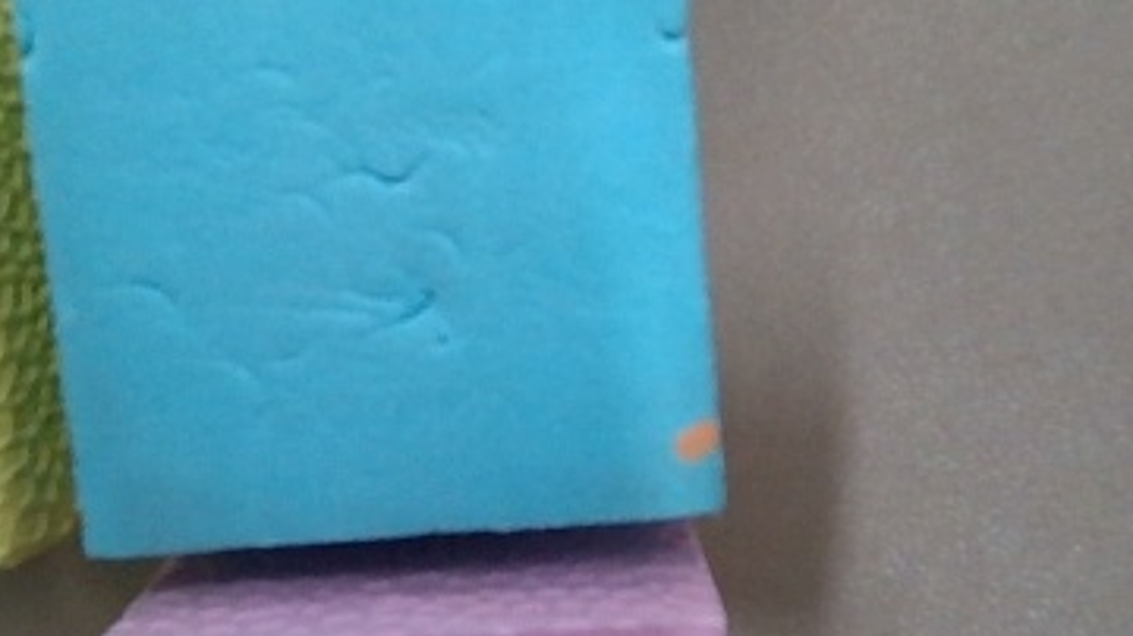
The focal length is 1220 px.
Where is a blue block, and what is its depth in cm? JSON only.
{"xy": [369, 162], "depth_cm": 10.7}
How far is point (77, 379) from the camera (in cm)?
11.3
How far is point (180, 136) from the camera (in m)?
0.108
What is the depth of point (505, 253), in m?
0.108
